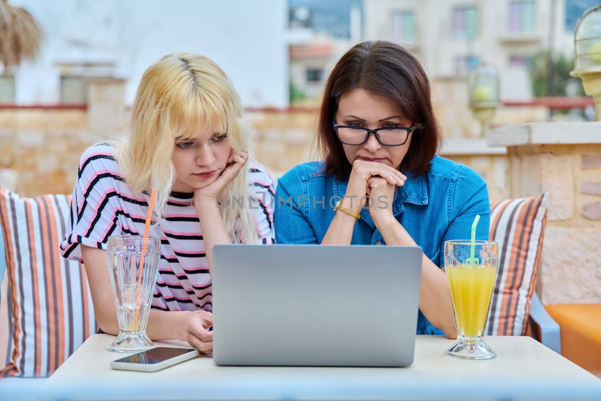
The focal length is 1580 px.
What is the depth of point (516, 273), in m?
3.311
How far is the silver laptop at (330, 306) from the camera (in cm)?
239.6
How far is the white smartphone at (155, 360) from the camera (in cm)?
244.6
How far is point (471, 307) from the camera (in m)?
2.522
